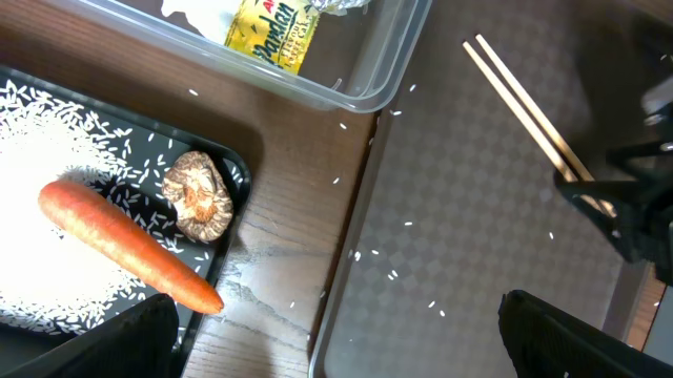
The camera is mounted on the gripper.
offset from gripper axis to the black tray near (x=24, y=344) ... left: 219 millimeters; down: 130 millimeters
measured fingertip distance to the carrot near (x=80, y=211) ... 194 millimeters
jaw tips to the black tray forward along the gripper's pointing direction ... 94 millimeters
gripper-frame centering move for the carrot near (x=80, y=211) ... left: 158 millimeters; down: 31 millimeters
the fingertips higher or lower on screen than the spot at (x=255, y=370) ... higher
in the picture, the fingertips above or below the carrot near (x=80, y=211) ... below
